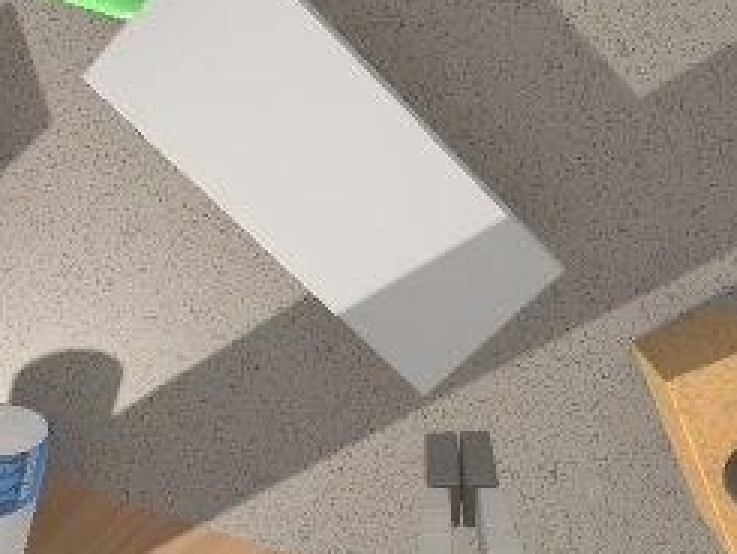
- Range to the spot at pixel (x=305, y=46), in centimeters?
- 15.8 centimeters
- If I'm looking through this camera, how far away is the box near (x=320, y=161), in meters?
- 0.166 meters
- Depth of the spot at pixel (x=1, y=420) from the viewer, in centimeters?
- 23.6 centimeters
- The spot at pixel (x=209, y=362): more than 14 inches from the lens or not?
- no
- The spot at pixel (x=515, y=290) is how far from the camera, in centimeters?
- 16.9 centimeters
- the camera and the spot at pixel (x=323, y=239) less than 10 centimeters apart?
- no
